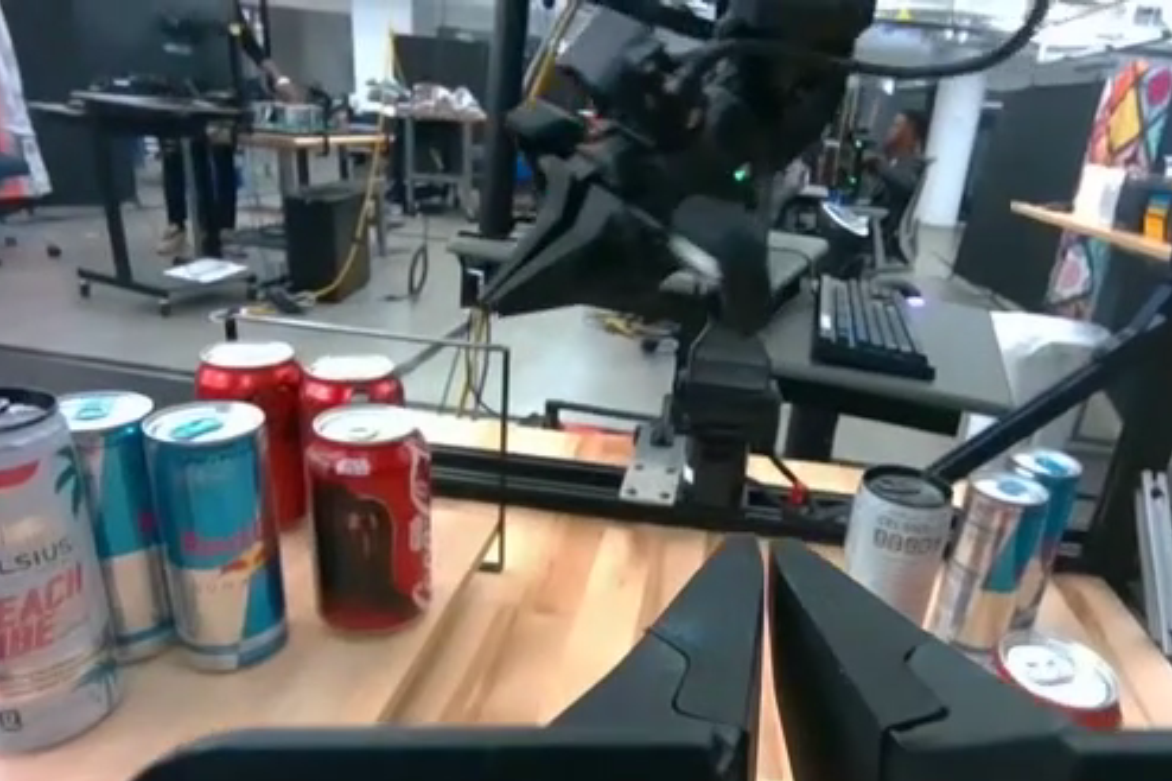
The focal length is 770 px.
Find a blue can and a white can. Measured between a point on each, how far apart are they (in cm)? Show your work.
Blue can: pixel (205, 437), depth ≈ 36.1 cm
White can: pixel (902, 502), depth ≈ 44.2 cm
Difference in the image plane ≈ 35.3 cm
Depth difference = 44.2 - 36.1 = 8.1 cm
Straight-line distance = sqrt(difference in the image plane^2 + depth difference^2) = sqrt(35.3^2 + 8.1^2) = 36.2 cm
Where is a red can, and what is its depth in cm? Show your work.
Position in the image: (368, 454)
Edge pixels: (367, 404), (367, 630)
Size in the image = 630 - 404 = 226 px
Actual size ≈ 12.8 cm
Distance = focal length * actual size / size in the image = 770 * 12.8 / 226 = 43.6 cm
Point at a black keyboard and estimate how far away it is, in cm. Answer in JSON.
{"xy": [864, 335], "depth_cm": 102.1}
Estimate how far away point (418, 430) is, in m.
0.423
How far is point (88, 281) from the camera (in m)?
3.675
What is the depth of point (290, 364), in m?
0.504
